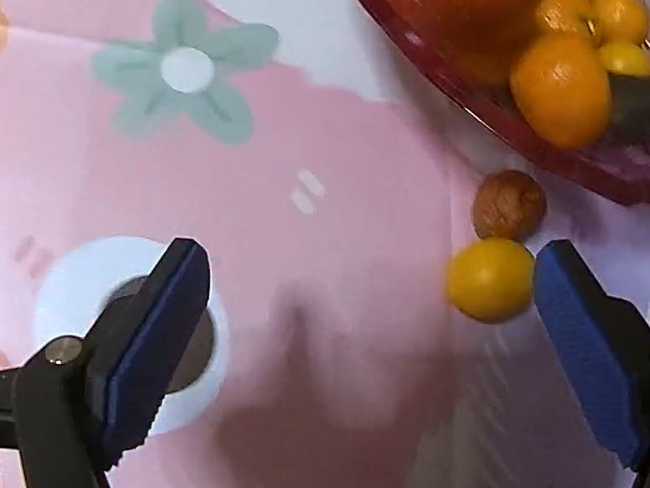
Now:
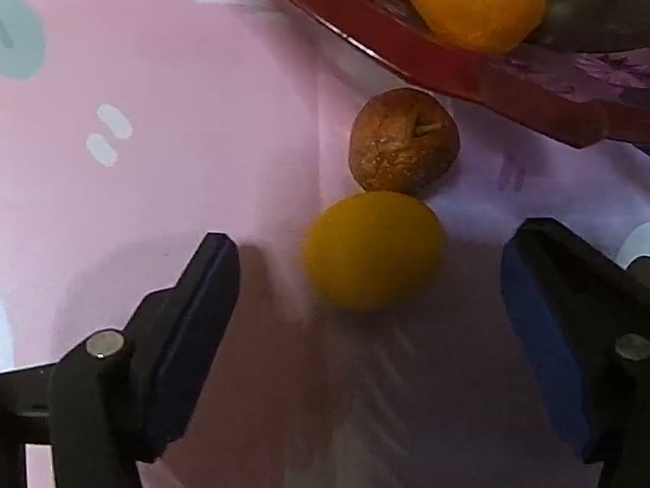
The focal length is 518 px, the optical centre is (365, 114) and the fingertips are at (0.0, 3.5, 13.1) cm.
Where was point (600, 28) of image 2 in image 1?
[644, 129]
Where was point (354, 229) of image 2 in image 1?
[478, 265]
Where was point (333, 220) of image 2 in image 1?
[463, 259]
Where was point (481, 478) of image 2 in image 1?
[552, 454]
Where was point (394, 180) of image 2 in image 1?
[506, 231]
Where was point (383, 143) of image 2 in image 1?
[500, 206]
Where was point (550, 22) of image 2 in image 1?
[611, 126]
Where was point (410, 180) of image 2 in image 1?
[517, 231]
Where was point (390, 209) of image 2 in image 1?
[504, 251]
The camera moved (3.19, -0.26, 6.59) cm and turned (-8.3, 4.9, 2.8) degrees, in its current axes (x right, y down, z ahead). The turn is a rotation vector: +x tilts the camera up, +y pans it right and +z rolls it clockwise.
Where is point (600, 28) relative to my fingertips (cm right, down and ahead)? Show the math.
In image 1: (644, 129)
Lens distortion: too large to triangulate
Depth by eye ≈ 14.8 cm
Right of the camera ≈ 7.3 cm
Down from the camera ≈ -2.7 cm
From the fingertips = (right, down, depth) - fingertips = (7.3, -2.7, 14.8) - (0.0, 3.5, 13.1) = (7.3, -6.2, 1.7) cm
Between the fingers? no
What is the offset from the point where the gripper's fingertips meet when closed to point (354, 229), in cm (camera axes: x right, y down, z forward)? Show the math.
In image 1: (478, 265)
Lens distortion: too large to triangulate
Depth by eye ≈ 12.1 cm
Right of the camera = (x - centre x) * depth / focal length = (354 - 365) * 12.1 / 518 = -0.3 cm
Down from the camera = (y - centre y) * depth / focal length = (229 - 114) * 12.1 / 518 = 2.7 cm
From the fingertips = (right, down, depth) - fingertips = (-0.3, 2.7, 12.1) - (0.0, 3.5, 13.1) = (-0.3, -0.8, -1.0) cm
Between the fingers? yes
